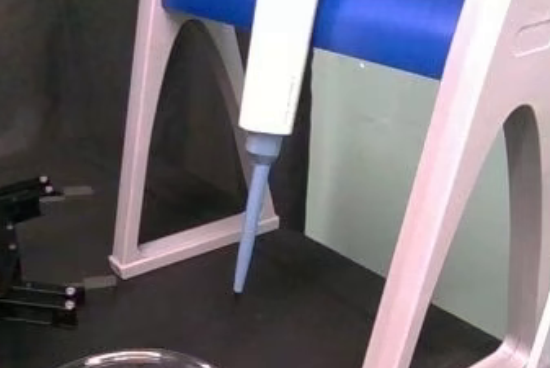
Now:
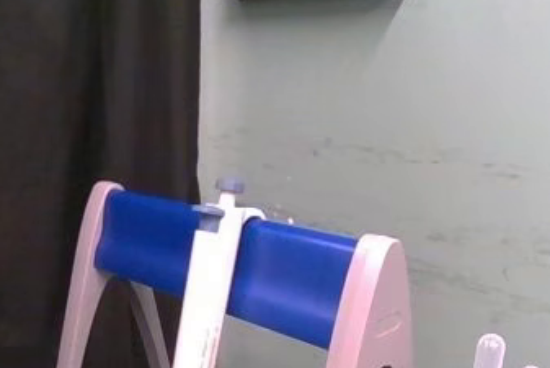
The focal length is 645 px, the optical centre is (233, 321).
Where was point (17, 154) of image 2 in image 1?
out of view
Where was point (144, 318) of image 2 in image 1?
[227, 77]
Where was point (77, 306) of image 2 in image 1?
[143, 60]
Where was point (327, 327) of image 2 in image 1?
[443, 46]
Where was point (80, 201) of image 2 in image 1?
out of view
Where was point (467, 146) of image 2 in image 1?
out of view
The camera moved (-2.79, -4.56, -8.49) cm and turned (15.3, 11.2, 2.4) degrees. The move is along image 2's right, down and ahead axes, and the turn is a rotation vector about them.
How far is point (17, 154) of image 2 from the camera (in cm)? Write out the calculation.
In image 1: out of view, so can't triangulate
Depth by eye ≈ 84.1 cm
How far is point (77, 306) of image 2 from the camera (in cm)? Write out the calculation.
In image 1: (143, 60)
Lens distortion: small
Corrected for the turn = (143, 60) rotated by (-15.3, -11.2, -2.4) degrees = (12, 244)
Parallax in x = 12 − 77 = -65 px
Pixels from centre = 12 − 233 = -221 px
Depth = (focal length × move right − pixels from centre × move ahead) ÷ parallax = (645 × (-2.79) − (-221) × (-8.49)) ÷ (-65) = (-1799.55 − 1876.29) ÷ (-65) = -3675.84 ÷ (-65) = 56.6 cm
